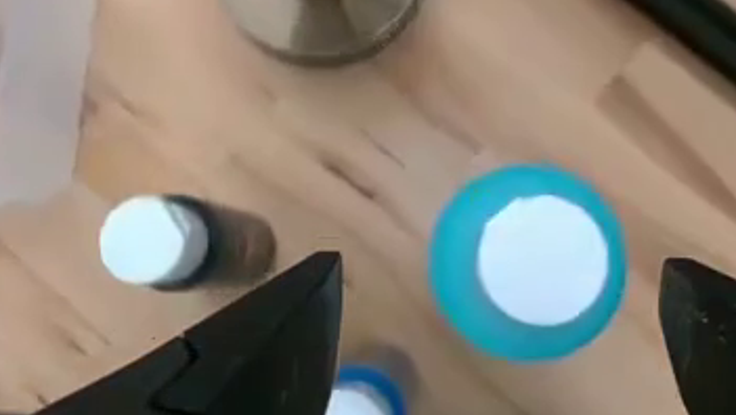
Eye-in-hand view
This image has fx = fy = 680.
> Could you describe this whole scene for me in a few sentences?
A black two-fingered gripper is seen from above, over a light wooden surface. A round teal object with a white top sits between its fingers, with a dark, white-capped container off to the left and a blue-and-white item partly hidden at the bottom. A shiny metallic object is cut off by the top edge, and something pale and translucent lies in the upper left.
> In three-dimensional space, how far apart are the point at (359,265) and the teal bottle at (529,258) (centimeters)? Leave out the unit.
17.1
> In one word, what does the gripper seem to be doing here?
Reaching
> distance from camera to the teal bottle at (529,258) (centimeters)? Leave out the unit.
14.2
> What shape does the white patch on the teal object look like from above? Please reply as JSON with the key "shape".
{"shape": "circle"}
> What is the depth value of the point at (3,288) (centimeters)? Leave out the unit.
32.8
